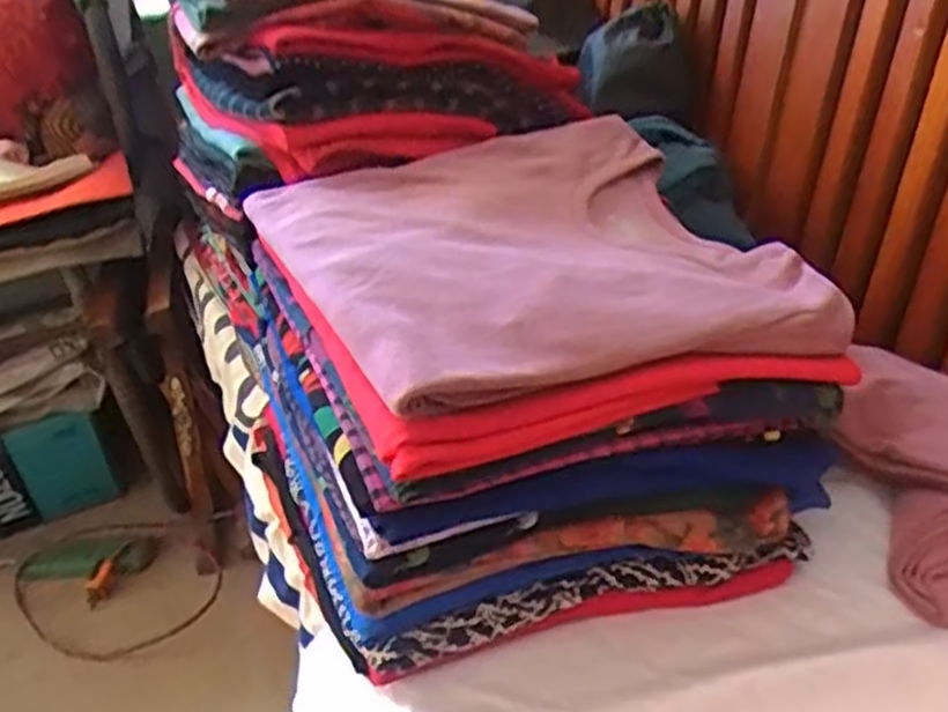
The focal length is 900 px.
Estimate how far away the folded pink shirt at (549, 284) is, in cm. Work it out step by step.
Edges: (246, 199), (852, 334)
Actual size ≈ 40.7 cm
Apparent size = √((852 - 246)² + (334 - 199)²) = 621 px
Depth = focal length × actual size / apparent size = 900 × 40.7 / 621 = 59.0 cm
